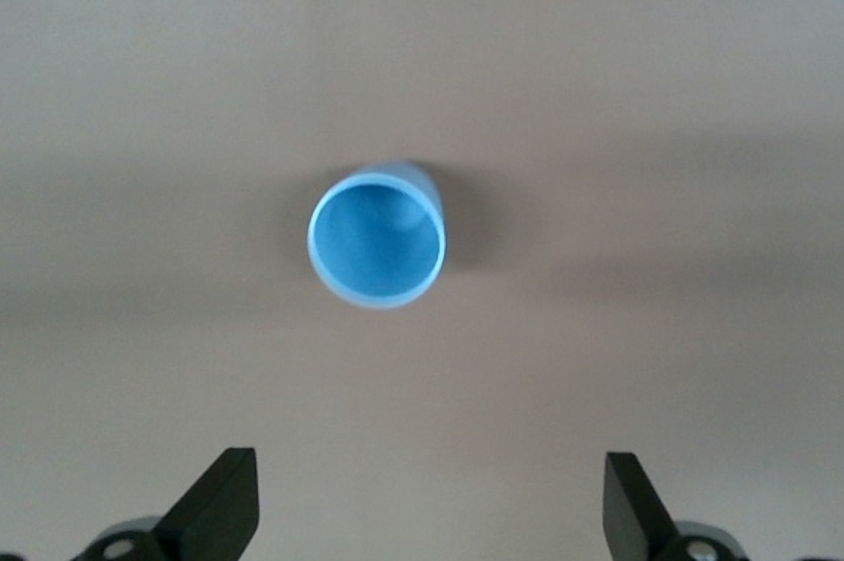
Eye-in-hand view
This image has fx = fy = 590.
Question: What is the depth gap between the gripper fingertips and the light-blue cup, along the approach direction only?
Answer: around 27.2 centimeters

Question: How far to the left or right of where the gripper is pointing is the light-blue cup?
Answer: 6.0 centimeters left

